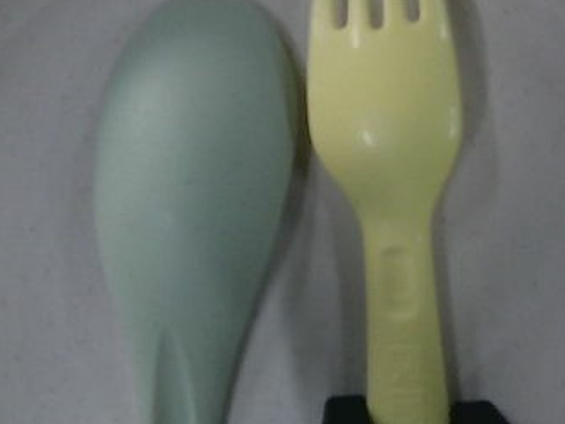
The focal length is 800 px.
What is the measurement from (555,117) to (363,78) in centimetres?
3.6

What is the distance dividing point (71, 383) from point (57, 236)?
1.15 inches

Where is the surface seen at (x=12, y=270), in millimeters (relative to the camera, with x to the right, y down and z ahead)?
(-51, 11, 159)

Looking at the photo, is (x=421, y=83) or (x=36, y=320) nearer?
(x=421, y=83)

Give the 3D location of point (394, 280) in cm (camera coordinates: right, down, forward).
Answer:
(2.0, 1.3, 14.6)

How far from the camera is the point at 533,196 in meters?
0.143

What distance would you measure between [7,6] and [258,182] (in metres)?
0.054

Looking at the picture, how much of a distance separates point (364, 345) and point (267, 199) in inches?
1.38

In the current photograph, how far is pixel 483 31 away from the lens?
0.139m

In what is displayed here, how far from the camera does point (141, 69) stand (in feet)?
0.462

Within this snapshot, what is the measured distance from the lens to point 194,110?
0.448 feet

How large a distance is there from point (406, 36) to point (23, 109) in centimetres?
7.2

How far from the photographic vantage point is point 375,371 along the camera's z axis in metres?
0.147

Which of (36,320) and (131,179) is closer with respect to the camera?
(131,179)

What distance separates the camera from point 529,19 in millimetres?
136

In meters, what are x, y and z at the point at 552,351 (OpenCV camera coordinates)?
(0.050, 0.026, 0.147)

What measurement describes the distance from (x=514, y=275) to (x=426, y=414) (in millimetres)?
30

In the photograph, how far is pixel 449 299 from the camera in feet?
0.488

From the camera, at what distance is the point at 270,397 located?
156 millimetres

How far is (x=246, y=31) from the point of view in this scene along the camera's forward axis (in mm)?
140
